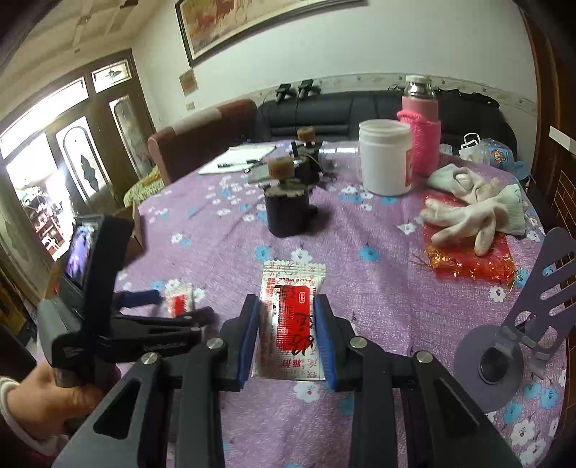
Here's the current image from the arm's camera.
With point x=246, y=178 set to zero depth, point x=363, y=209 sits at -20.6 cm.
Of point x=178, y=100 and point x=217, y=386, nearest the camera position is point x=217, y=386.
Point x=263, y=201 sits 37.9 cm from the camera.
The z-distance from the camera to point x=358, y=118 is 113.7 cm.
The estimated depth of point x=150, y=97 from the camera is 234.9 cm.
